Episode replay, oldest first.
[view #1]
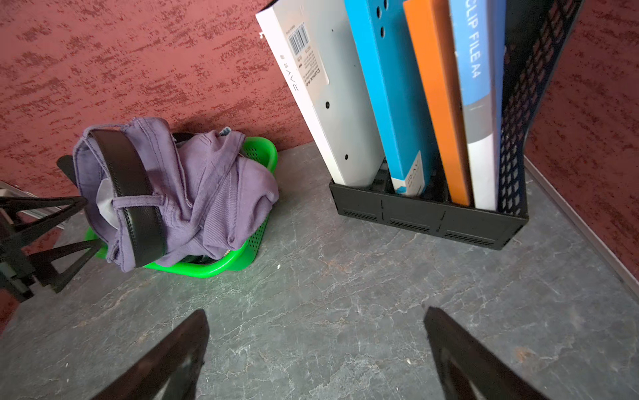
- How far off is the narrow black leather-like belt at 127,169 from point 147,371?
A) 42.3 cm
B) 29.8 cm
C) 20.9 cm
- B)
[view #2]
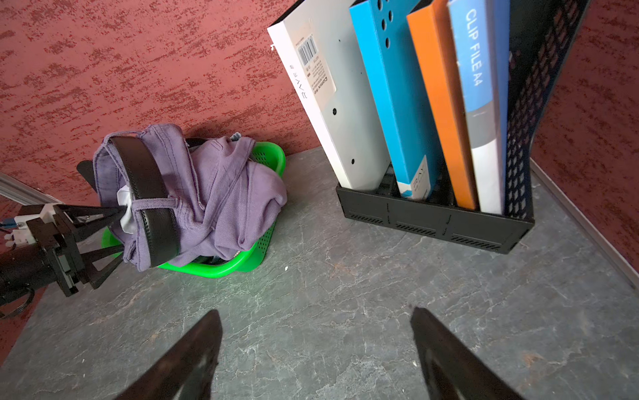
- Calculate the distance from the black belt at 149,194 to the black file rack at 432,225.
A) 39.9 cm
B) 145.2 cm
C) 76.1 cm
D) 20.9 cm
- A)
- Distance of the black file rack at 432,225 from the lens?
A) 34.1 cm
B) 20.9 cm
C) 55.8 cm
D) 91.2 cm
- A)
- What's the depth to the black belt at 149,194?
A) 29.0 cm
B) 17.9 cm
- A)
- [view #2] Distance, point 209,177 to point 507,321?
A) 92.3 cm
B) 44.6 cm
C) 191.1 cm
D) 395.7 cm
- B)
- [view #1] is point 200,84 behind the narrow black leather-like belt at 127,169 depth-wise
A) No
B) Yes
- B)
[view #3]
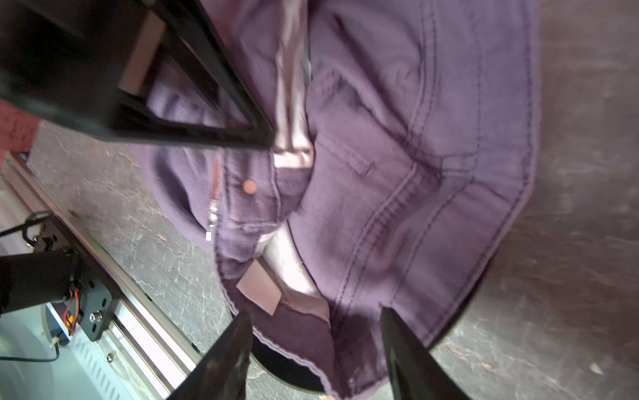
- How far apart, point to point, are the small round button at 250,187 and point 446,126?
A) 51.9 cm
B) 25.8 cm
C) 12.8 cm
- C)
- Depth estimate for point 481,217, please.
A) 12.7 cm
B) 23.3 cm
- A)
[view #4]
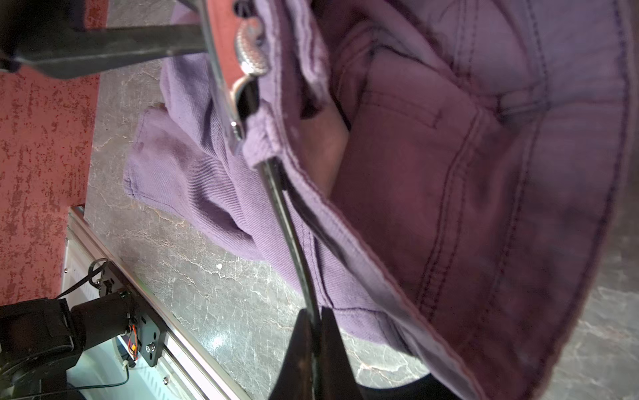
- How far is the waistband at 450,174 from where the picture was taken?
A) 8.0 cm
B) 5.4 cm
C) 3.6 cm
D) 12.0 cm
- D)
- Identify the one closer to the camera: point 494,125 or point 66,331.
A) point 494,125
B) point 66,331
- A)
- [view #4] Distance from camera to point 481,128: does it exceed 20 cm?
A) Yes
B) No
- B)
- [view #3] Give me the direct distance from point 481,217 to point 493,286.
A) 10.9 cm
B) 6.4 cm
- B)
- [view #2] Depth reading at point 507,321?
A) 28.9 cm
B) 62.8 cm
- A)
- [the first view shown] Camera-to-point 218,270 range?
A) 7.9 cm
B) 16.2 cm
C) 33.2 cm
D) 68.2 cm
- C)
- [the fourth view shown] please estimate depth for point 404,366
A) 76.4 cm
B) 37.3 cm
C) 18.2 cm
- C)
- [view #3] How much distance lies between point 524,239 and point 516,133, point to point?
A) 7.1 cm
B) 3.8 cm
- A)
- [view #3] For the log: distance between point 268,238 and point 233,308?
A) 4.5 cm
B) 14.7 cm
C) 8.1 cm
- A)
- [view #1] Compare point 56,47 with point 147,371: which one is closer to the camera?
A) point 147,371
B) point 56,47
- A)
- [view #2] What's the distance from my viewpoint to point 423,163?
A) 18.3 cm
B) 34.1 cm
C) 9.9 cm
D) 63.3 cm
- B)
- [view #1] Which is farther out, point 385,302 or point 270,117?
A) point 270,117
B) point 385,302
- A)
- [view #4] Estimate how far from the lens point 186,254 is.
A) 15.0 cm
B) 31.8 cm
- B)
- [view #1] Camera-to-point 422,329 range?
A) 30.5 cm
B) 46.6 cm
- A)
